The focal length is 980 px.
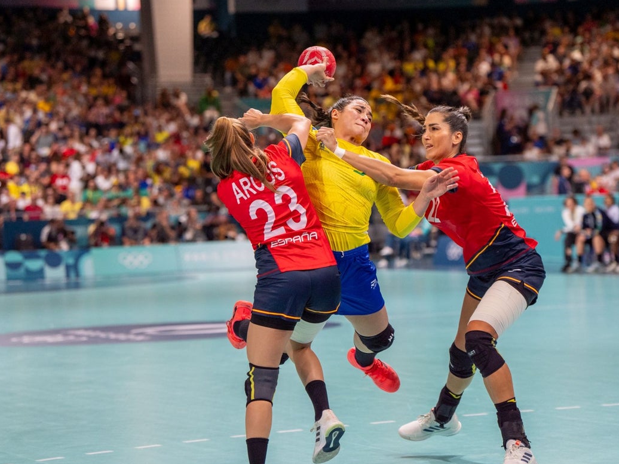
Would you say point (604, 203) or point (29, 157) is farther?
point (29, 157)

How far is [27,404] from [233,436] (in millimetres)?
2179

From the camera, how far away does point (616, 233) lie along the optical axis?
18578 mm

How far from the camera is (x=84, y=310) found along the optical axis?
49.5 ft

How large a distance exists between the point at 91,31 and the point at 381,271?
15835 millimetres

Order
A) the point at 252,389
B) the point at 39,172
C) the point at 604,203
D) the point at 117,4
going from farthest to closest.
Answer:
1. the point at 117,4
2. the point at 39,172
3. the point at 604,203
4. the point at 252,389

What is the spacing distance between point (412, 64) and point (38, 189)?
13516 mm

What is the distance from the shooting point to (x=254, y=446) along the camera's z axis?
4.83 metres

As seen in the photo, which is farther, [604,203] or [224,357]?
[604,203]

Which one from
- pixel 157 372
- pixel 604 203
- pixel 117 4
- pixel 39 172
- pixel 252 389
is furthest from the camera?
pixel 117 4

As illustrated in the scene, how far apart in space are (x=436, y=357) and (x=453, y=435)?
3.22 metres

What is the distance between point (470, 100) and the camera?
91.5ft

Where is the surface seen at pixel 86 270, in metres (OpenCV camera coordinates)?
(-5.06, 0.88, 22.30)

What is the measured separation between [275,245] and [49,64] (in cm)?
2590

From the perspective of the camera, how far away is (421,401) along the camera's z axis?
7.33 m

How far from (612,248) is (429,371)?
36.3 ft

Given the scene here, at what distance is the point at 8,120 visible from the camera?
81.6ft

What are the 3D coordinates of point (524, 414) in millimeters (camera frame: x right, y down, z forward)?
(1503, 1272, 6809)

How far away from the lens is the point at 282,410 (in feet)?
23.8

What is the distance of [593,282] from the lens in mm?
17113

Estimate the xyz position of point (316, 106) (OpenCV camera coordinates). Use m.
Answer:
(0.05, -0.83, 6.46)

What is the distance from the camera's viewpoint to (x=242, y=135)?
16.4 ft

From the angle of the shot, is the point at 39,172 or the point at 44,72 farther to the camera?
the point at 44,72
